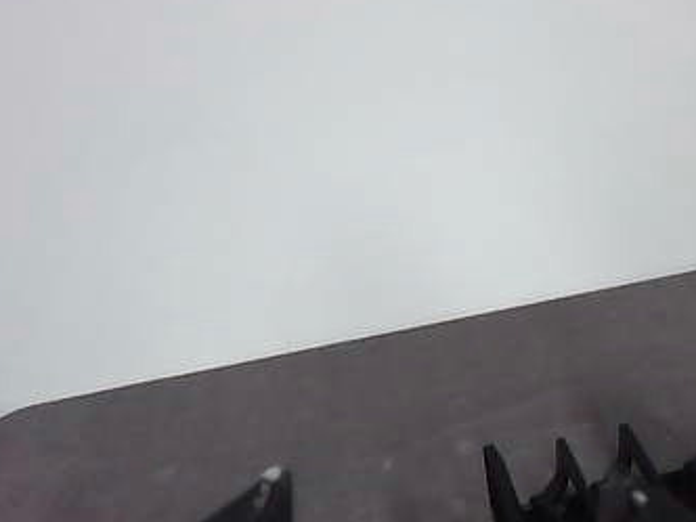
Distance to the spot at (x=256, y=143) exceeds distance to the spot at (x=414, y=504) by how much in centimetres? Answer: Just about 13.6 cm.
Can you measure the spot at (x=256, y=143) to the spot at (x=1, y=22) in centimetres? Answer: Estimated: 21.7 cm.
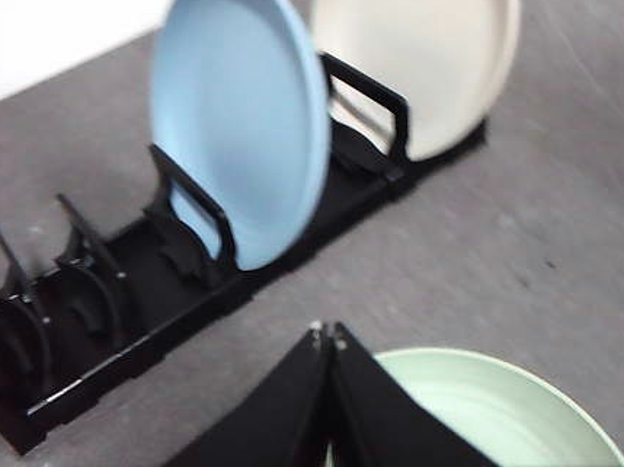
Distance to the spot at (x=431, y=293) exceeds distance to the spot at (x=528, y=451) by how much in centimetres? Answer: Just about 9.2 cm.
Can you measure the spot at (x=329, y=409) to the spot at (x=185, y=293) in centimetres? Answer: Estimated: 36.1 cm.
